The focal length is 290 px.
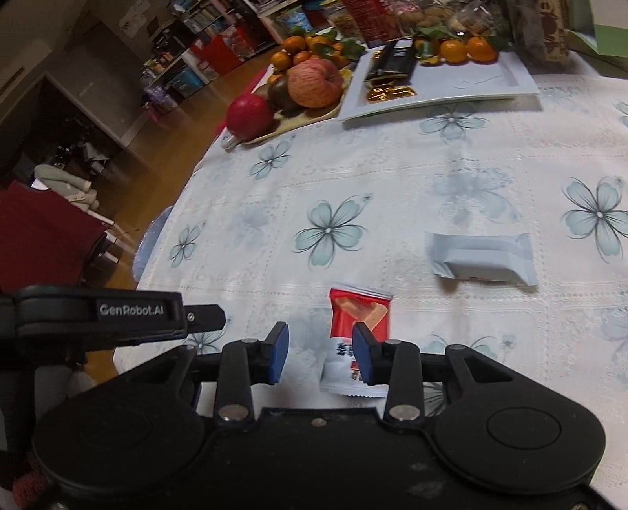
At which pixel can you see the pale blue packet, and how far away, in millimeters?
[482, 257], 172 millimeters

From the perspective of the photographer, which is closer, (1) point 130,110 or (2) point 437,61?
(2) point 437,61

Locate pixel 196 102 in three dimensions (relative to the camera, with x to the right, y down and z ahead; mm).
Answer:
(-1239, -1537, 2447)

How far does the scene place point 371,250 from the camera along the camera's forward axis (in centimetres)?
24.8

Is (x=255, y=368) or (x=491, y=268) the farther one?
(x=491, y=268)

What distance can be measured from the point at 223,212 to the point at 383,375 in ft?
1.18

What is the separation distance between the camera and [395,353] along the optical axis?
0.285 feet

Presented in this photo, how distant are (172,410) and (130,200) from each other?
2582 mm

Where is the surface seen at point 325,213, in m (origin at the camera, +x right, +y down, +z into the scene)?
(0.004, -0.045, 0.298)

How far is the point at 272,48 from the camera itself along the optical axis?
2.08 m

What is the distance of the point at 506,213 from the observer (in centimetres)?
20.0

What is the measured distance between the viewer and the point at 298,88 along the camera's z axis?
364 millimetres

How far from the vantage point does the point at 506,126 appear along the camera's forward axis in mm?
235

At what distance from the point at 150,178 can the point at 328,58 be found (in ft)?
6.88

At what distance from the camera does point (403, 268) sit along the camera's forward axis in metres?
0.23

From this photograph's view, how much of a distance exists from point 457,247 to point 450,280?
0.03 meters

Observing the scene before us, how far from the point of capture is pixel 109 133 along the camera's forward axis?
3.41 meters

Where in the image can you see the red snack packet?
(345, 321)

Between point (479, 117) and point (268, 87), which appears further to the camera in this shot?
point (268, 87)
